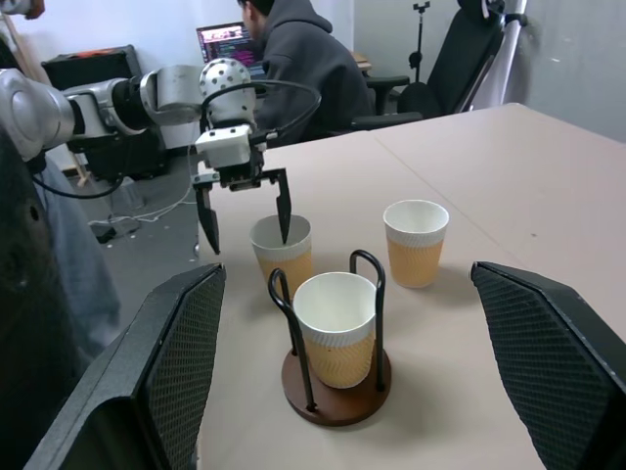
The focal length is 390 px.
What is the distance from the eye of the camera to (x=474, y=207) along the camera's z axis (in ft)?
1.93

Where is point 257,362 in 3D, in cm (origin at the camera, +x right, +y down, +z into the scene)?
(-5.2, 12.9, 39.1)

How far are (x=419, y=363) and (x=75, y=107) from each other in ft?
1.52

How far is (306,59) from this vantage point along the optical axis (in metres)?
1.25

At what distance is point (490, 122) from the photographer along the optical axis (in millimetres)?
888

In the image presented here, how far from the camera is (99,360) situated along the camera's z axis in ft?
0.21

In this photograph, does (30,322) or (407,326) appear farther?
(407,326)

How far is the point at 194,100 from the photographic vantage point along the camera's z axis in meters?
0.43

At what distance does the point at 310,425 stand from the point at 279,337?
106mm

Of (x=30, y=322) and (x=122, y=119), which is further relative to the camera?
(x=122, y=119)

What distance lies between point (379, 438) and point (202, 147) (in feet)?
1.00

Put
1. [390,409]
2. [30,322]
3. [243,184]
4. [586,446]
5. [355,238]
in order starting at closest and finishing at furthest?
[586,446]
[30,322]
[390,409]
[243,184]
[355,238]

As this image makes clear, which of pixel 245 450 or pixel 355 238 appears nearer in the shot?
pixel 245 450

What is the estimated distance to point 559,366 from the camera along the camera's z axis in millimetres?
70

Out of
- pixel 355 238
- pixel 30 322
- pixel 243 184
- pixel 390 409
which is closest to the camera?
pixel 30 322

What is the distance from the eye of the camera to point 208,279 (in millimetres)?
91

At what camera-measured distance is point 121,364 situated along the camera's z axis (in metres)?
0.06

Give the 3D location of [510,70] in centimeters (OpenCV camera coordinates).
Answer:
(59.1, -48.8, 112.8)

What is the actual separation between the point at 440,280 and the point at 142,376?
0.44 meters

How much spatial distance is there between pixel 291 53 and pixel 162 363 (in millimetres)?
1312

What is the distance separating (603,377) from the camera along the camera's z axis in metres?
0.06

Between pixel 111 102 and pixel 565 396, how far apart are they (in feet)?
1.68

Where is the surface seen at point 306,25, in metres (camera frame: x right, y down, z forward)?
(-0.009, -0.682, 1.247)
